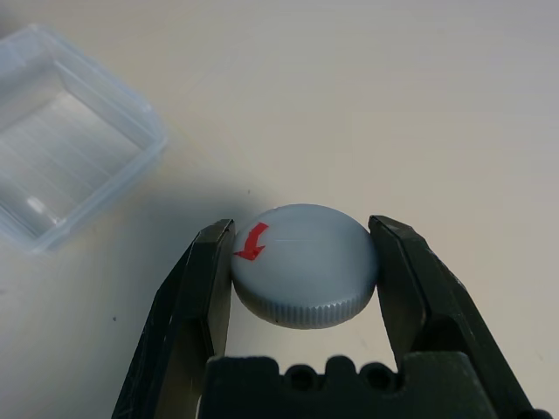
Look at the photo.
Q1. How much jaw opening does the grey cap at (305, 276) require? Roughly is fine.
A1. Roughly 5 cm.

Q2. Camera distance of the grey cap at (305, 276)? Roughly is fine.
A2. 10 cm from the camera.

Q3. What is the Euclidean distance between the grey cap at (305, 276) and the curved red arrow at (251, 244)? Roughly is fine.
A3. Close to 2 cm.

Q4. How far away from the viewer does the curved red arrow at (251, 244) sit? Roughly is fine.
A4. 11 cm from the camera.

